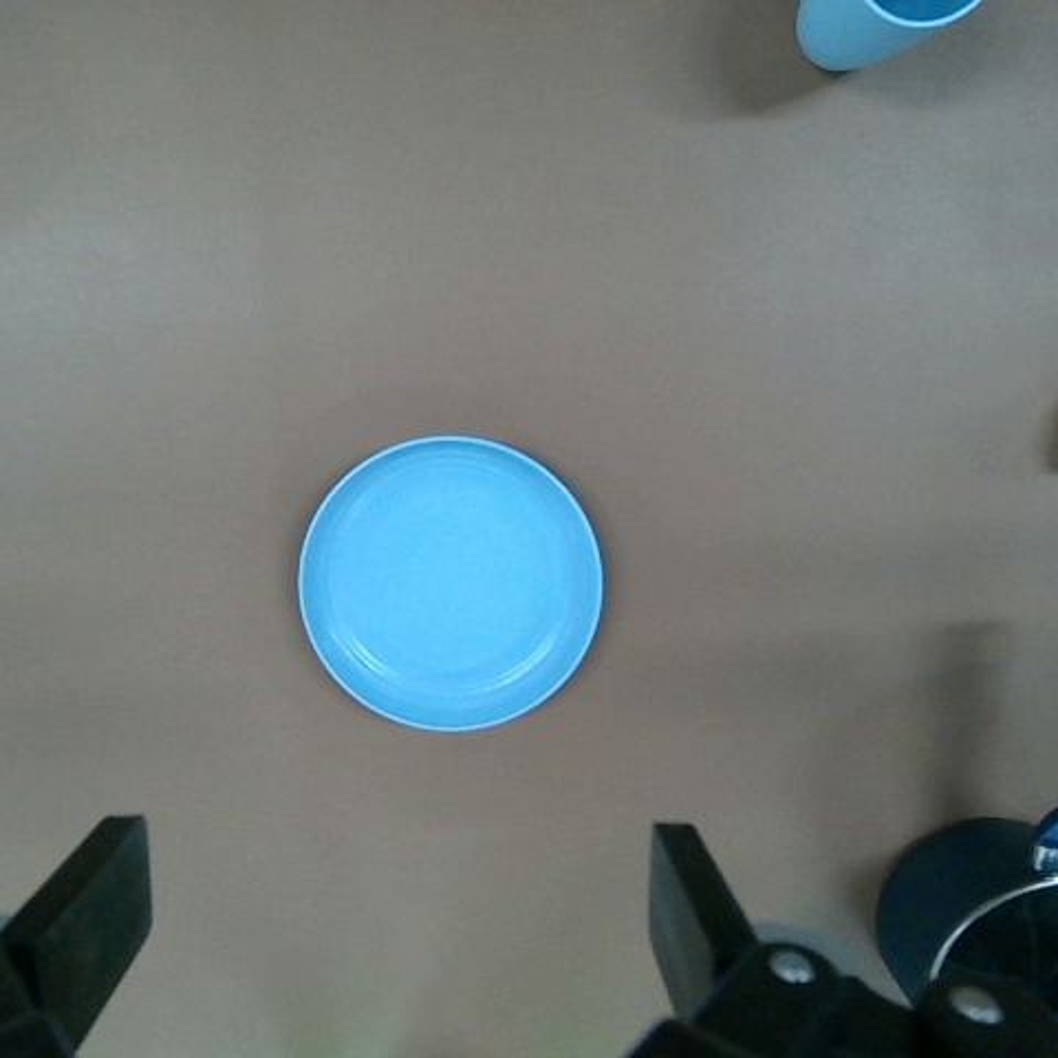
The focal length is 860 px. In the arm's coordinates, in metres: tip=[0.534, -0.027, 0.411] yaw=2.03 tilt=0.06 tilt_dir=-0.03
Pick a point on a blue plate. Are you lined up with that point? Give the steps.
Blue plate: at (450, 556)
Spot straight below the gripper: (457, 520)
Offset right in the image ≈ -0.005 m
Offset up in the image ≈ -0.024 m
Image right, in the arm's axes = (cos(yaw), sin(yaw)) = (cos(2.03), sin(2.03)) = (-0.443, 0.896)
Image up, in the arm's axes = (-sin(yaw), cos(yaw)) = (-0.896, -0.443)
Move = offset right × image right + offset up × image up = -0.005 × (-0.443, 0.896) + (-0.024) × (-0.896, -0.443) = (0.024, 0.006) m
Target = tip + move = (0.534, -0.027) + (0.024, 0.006) = (0.558, -0.021) m
Distance to move = √(0.024² + 0.006²) = 0.025 m
Lined up (within 0.02 m)? 0.025 ≥ 0.02, so no
